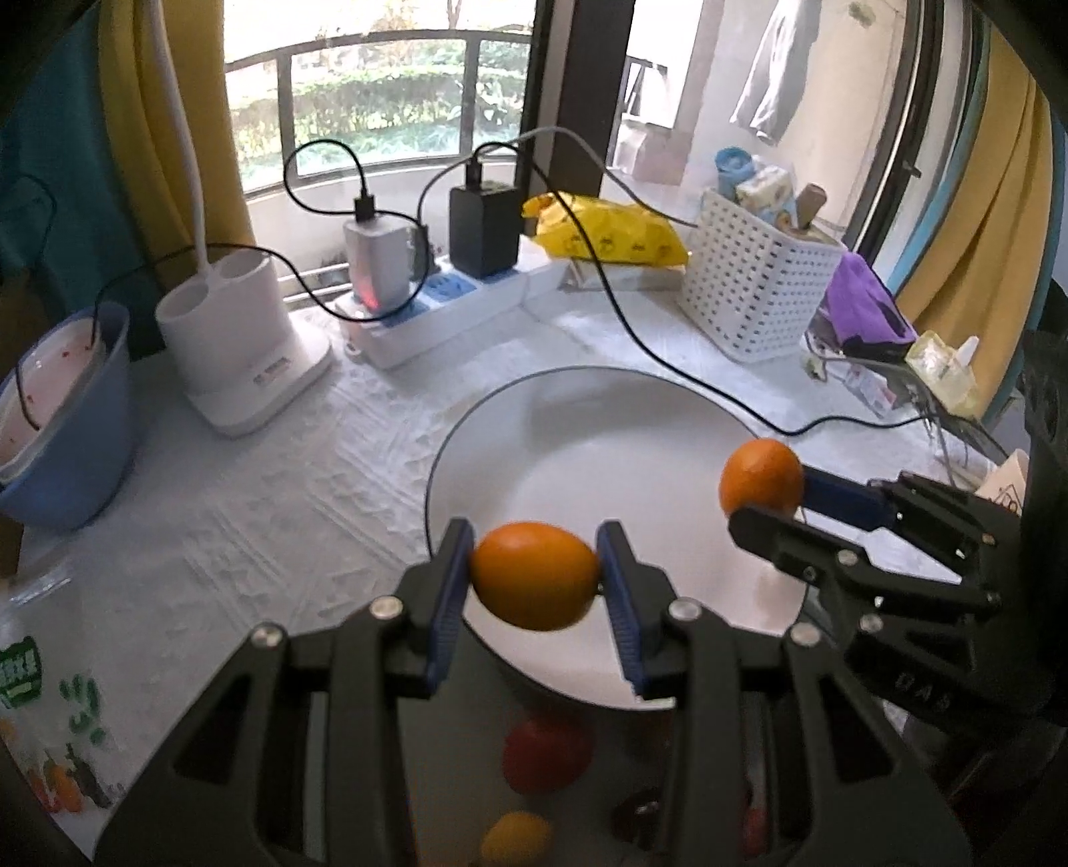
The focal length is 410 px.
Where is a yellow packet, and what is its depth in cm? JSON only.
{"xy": [605, 229], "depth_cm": 30.7}
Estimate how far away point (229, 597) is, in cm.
14.1
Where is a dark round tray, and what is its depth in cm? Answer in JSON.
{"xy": [466, 719], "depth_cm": 12.8}
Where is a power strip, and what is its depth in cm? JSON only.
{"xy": [440, 307], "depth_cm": 25.9}
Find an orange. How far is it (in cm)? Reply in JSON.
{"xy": [534, 575], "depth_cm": 10.0}
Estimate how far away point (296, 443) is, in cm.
20.5
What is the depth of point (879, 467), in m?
0.24
